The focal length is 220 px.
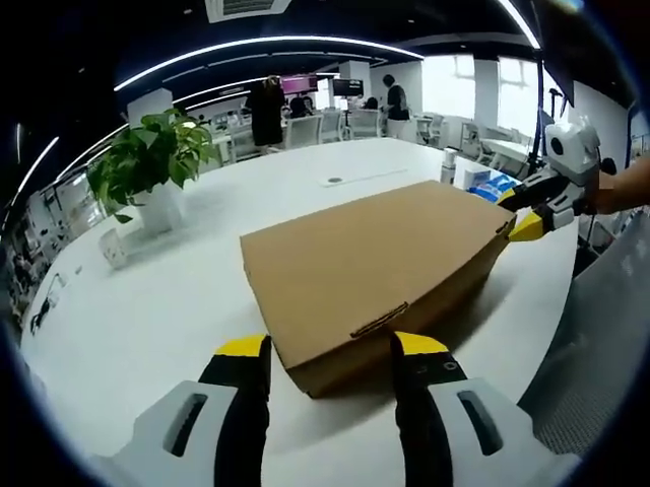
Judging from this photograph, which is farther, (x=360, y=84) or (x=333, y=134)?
(x=360, y=84)

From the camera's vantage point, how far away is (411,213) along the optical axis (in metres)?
0.20

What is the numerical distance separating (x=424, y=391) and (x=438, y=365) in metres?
0.02

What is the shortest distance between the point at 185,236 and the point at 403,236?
45.4cm

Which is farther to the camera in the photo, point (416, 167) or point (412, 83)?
point (412, 83)

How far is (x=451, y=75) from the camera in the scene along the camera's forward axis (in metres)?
3.52

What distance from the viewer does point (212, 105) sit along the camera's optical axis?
466.7 centimetres

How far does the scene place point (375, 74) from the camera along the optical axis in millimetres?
5458

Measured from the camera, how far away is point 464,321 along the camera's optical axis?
0.20 meters

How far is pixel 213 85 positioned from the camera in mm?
4290

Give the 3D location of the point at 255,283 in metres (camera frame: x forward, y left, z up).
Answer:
(0.142, 0.054, -0.030)

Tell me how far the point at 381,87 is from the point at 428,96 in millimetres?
1859

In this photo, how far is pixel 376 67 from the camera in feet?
17.27

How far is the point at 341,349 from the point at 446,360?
53 millimetres

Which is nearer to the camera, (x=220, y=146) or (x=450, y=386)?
(x=450, y=386)

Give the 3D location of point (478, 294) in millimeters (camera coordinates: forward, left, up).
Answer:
(229, -192, -71)

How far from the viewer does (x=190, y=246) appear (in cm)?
36.9
